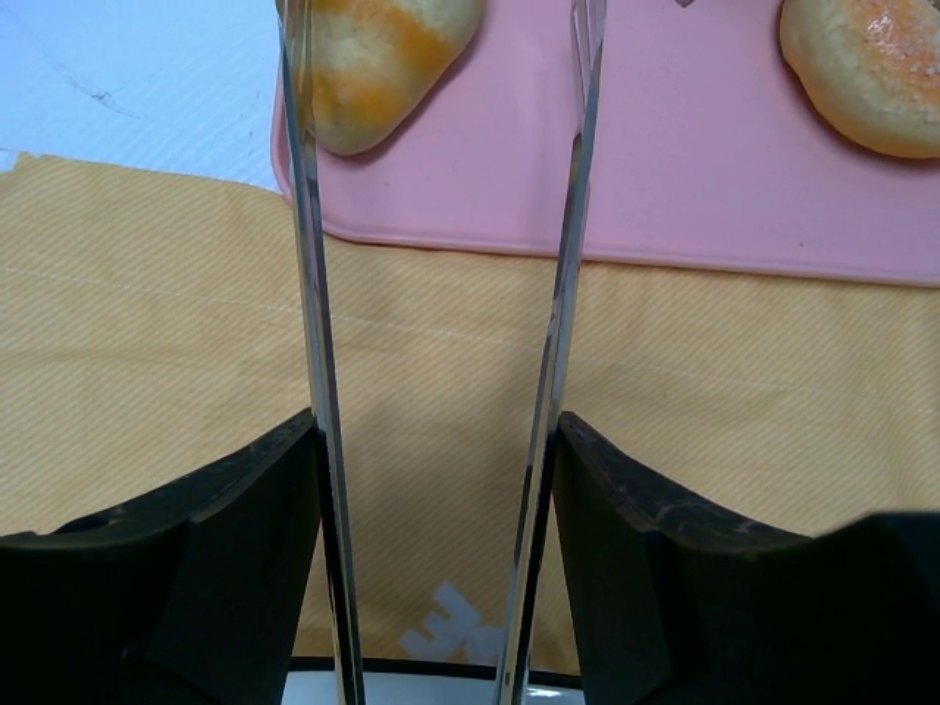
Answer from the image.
| distance, fingertips to the twisted bread roll near (x=384, y=52) | 12.2 centimetres |
| lateral correction for the pink tray near (x=720, y=175) | right |
| remaining stroke from the jaw tips to the pink tray near (x=720, y=175) | 11.0 centimetres |
